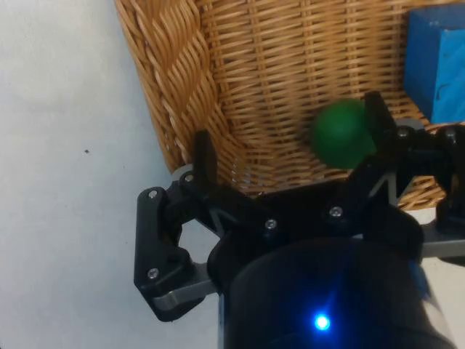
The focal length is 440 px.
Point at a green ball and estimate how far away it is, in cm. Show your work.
Location: (341, 137)
Opposite edges: (332, 104), (349, 168)
Size in the image = √((349 − 332)² + (168 − 104)²) = 66 px
Real size ≈ 4.0 cm
Depth = focal length × real size ÷ size in the image = 440 × 4.0 ÷ 66 = 26.7 cm
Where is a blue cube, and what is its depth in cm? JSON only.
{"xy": [434, 58], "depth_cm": 22.2}
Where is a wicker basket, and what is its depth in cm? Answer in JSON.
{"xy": [244, 70], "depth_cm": 27.2}
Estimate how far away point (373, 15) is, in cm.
25.5
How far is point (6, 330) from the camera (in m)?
0.427
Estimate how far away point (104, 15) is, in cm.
27.3
